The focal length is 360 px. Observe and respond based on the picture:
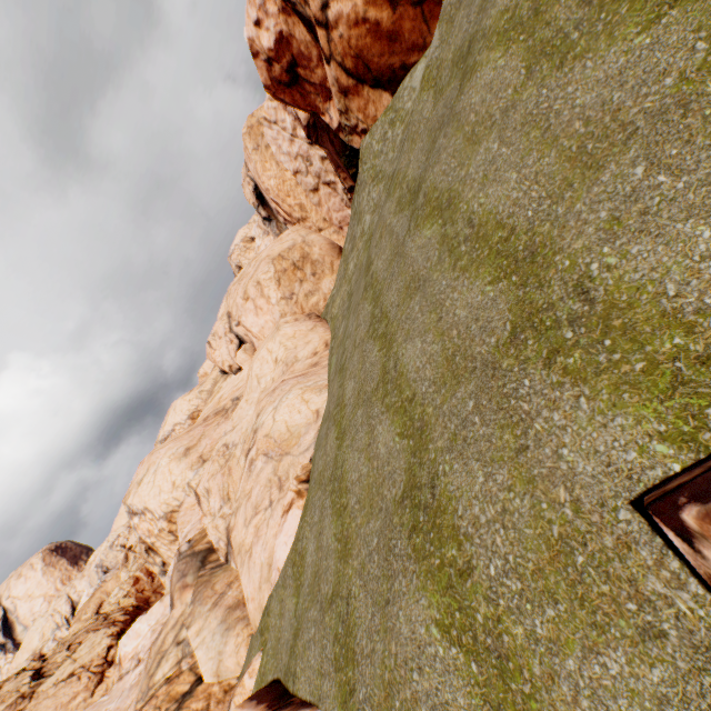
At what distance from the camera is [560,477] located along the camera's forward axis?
3277 millimetres

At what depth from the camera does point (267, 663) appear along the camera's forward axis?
9.79 metres

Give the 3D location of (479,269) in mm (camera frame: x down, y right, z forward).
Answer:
(-1363, 1961, 5629)

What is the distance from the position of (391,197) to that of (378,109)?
13183 mm

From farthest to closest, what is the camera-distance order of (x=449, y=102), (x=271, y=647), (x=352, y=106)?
1. (x=352, y=106)
2. (x=271, y=647)
3. (x=449, y=102)

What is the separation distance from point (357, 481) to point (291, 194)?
222 feet

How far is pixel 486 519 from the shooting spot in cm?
383

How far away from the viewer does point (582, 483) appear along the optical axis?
122 inches

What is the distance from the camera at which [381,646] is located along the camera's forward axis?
4.75m

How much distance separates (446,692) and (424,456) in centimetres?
267

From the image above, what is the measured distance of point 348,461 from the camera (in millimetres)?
8508

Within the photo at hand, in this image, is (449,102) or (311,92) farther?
(311,92)

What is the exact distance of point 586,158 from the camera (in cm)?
425

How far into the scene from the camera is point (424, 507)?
4.97 metres

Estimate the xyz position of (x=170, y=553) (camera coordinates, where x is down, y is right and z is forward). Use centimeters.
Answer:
(1687, -1573, 3023)

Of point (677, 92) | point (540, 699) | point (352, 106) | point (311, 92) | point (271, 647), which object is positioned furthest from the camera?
point (311, 92)

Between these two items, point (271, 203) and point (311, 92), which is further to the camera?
point (271, 203)

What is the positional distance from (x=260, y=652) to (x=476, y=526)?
10414 mm

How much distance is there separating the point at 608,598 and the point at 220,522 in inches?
699

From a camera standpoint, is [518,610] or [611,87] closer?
[518,610]

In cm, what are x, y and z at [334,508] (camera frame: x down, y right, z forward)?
(360, -48, 837)

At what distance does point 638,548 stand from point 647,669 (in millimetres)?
758

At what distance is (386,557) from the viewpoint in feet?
18.1
